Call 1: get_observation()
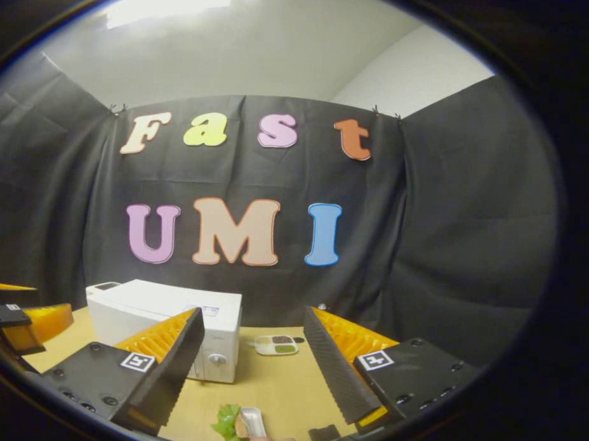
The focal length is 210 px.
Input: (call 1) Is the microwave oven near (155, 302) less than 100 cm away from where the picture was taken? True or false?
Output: true
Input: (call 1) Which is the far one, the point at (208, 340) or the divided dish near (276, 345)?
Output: The divided dish near (276, 345) sits farther back.
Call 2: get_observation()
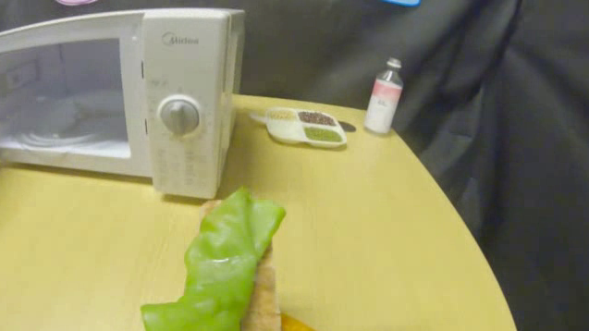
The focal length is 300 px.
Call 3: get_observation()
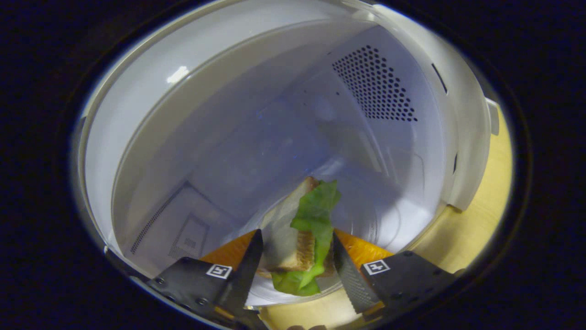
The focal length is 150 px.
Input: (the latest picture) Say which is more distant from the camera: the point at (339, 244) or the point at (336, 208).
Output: The point at (336, 208).
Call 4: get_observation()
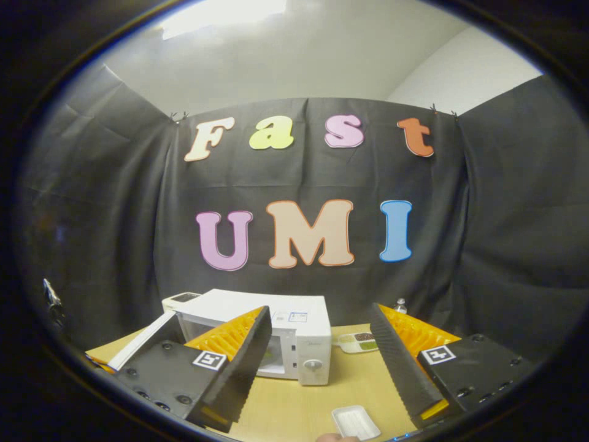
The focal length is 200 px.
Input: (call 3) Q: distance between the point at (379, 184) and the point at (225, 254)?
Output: About 18.7 cm, straight-line.
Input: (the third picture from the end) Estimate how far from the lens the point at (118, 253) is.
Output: Looks like 26.8 cm.
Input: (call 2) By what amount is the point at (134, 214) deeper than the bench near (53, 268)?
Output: by 10.4 cm
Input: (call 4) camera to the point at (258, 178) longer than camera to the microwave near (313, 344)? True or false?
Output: true
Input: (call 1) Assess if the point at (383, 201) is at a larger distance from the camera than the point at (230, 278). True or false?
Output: true
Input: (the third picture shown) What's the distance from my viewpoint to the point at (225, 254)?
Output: The camera is 7.7 cm from the point at (225, 254).
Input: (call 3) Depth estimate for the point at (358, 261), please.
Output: Around 6.4 cm.
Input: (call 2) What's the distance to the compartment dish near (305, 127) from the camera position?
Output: It's about 61.0 cm away.
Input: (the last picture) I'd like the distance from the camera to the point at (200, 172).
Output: The point at (200, 172) sits about 89.3 cm away.
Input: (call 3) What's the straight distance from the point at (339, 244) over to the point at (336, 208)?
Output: That's roughly 9.9 cm.
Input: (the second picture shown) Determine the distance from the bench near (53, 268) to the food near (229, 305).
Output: Close to 28.0 cm.
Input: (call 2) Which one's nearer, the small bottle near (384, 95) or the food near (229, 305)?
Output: Going with the food.
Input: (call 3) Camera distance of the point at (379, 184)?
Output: 16.5 cm, roughly.
